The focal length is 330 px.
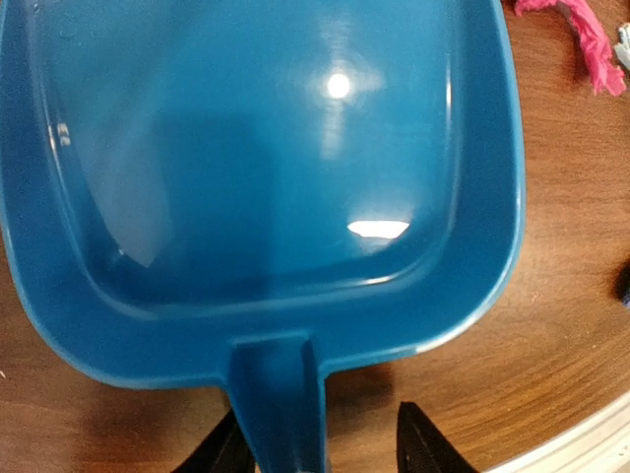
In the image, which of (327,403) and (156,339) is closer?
(156,339)

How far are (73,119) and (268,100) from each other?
0.05 meters

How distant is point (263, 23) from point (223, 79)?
0.02 m

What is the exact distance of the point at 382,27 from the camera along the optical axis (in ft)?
0.23

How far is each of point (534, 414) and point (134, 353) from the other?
0.16m

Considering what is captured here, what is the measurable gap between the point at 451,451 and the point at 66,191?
0.12 meters

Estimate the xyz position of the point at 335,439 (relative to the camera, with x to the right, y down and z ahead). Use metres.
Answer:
(0.004, 0.067, 0.103)

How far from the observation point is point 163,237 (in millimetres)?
77

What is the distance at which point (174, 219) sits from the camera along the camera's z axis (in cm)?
7.6

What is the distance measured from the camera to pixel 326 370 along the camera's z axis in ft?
0.20

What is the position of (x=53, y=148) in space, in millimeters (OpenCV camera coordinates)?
(-72, -26, 65)

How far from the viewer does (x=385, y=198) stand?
81mm

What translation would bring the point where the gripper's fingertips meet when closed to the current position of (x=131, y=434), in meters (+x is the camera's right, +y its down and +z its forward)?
(-0.071, 0.015, 0.000)

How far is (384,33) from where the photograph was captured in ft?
0.23

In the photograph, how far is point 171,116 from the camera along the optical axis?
6.9 centimetres

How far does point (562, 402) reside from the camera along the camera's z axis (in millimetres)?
120

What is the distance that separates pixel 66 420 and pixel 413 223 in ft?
0.47

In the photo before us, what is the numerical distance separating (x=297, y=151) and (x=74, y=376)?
10.3 cm

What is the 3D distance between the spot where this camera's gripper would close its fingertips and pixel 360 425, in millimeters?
17

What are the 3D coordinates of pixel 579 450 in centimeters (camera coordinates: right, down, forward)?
(16.7, 13.3, 14.3)

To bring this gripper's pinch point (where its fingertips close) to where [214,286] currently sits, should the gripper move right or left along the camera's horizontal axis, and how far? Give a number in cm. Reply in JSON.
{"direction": "left", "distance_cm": 2.9}

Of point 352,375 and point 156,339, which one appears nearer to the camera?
point 156,339

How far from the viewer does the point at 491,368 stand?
104mm

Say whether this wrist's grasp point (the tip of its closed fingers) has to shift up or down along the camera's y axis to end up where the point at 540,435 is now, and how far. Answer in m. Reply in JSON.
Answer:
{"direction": "down", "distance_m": 0.043}
